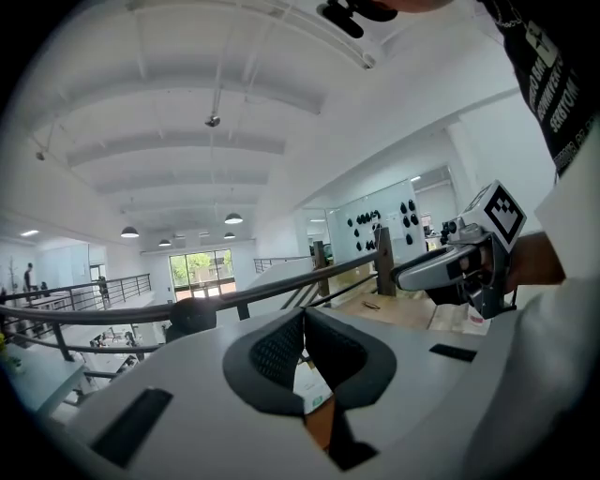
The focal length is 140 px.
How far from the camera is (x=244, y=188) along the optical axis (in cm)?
466.3

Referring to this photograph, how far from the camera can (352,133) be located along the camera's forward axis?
1646mm

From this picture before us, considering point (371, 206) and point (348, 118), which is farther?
point (371, 206)

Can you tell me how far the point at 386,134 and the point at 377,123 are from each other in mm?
215

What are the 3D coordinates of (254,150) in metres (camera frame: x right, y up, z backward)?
(-1.061, 2.067, -2.889)

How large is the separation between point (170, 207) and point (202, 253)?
2469 millimetres

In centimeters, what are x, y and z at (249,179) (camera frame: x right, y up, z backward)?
(-160.9, 191.1, -418.2)

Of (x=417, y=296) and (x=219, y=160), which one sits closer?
(x=417, y=296)

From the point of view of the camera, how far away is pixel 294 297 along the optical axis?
232.3cm

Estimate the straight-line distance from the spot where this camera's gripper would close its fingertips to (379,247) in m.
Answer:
1.742

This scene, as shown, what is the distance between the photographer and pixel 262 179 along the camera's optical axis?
439.8cm

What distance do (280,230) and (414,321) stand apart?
4008mm

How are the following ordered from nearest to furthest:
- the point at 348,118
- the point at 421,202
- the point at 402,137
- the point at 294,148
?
the point at 402,137 → the point at 348,118 → the point at 294,148 → the point at 421,202

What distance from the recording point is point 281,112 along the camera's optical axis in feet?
6.949

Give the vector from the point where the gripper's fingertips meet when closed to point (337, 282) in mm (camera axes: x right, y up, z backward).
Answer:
(1139, -1271, -4013)

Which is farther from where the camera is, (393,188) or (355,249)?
(355,249)

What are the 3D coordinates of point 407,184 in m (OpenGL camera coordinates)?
(2.430, 1.253, -2.646)

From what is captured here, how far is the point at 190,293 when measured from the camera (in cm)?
531.2

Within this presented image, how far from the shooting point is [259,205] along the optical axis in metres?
5.452

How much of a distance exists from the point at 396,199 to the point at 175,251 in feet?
26.818

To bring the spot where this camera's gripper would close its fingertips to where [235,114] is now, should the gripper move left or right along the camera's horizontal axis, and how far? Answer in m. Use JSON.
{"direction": "left", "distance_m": 1.180}

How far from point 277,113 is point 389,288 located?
11.207ft

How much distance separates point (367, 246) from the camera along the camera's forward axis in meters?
3.765

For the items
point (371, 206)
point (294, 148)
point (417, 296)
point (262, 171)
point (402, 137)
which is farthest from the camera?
point (262, 171)

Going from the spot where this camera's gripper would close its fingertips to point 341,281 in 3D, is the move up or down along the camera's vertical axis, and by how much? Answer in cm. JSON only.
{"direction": "down", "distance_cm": 123.8}

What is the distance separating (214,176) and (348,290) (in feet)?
14.738

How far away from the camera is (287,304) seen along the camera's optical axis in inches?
87.16
